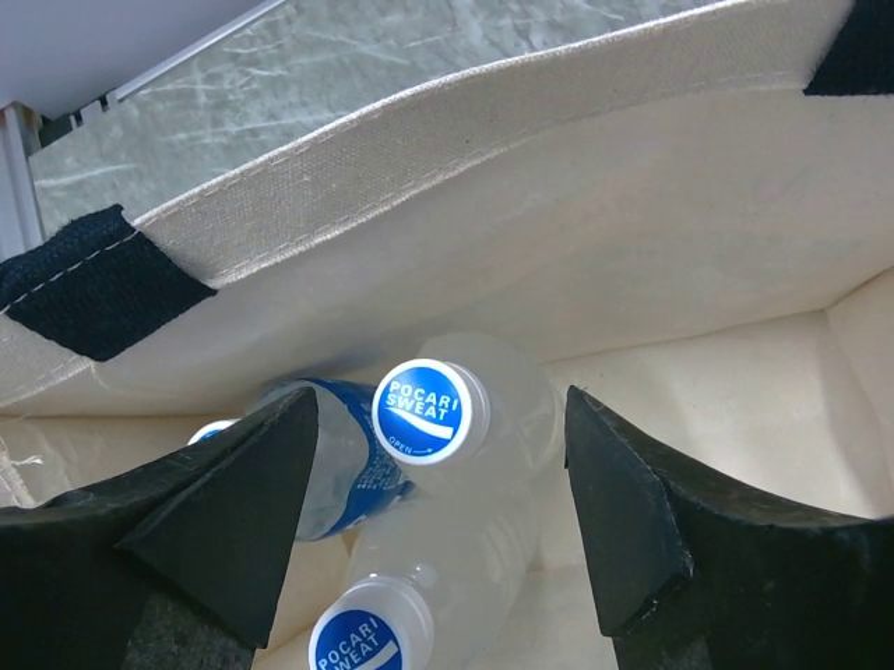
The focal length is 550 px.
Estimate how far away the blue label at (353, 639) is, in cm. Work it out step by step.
True span ≈ 2.2 cm
Opposite edges: (317, 639), (397, 639)
Apparent span = 397 - 317 = 80 px
Distance = focal length * true span / apparent span = 550 * 2.2 / 80 = 15.1 cm
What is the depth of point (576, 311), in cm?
26.2
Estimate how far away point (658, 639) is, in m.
0.08
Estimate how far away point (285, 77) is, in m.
0.44
